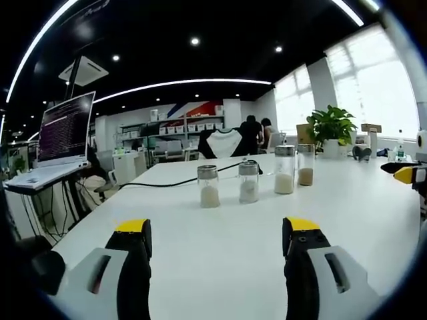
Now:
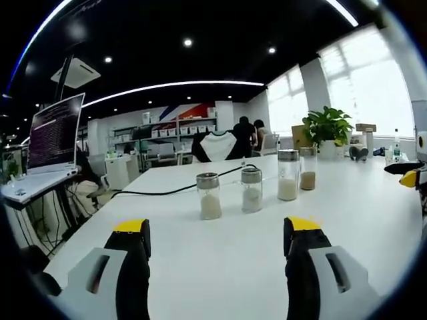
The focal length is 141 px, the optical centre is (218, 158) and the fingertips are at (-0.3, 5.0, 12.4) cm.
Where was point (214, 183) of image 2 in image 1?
[213, 174]
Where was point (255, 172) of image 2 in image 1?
[252, 165]
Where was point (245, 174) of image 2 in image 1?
[243, 166]
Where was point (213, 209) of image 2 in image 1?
[212, 198]
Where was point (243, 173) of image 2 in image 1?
[240, 166]
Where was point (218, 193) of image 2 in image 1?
[217, 183]
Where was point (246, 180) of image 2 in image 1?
[243, 172]
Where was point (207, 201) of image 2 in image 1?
[206, 192]
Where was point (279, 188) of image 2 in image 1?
[276, 182]
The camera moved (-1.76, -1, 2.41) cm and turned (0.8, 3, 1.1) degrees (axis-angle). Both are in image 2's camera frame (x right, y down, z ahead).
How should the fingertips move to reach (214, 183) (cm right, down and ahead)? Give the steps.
Match in image 1: (213, 174)
Lens distortion: small
Without the rotation = (213, 174) rotated by (-0.8, -3, -1.1) degrees = (206, 176)
Parallax in x = 206 - 214 = -8 px, too small to triangulate
Estimated depth ≈ 26.0 cm
Right of the camera = (x - centre x) × depth / focal length = (214 - 218) × 26.0 / 141 = -0.7 cm
Down from the camera = (y - centre y) × depth / focal length = (183 - 158) × 26.0 / 141 = 4.6 cm
From the fingertips = (right, down, depth) - fingertips = (-0.7, 4.6, 26.0) - (-0.3, 5.0, 12.4) = (-0.4, -0.4, 13.6) cm
Between the fingers? no
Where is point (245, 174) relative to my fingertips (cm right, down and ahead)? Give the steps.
Match in image 1: (243, 166)
Lens distortion: small
Without the rotation = (243, 166) rotated by (-0.8, -3, -1.1) degrees = (236, 167)
Parallax in x = 236 - 245 = -9 px, too small to triangulate
Estimated depth ≈ 27.6 cm
Right of the camera ≈ 5.6 cm
Down from the camera ≈ 3.1 cm
From the fingertips = (right, down, depth) - fingertips = (5.6, 3.1, 27.6) - (-0.3, 5.0, 12.4) = (5.9, -1.9, 15.2) cm
Between the fingers? no
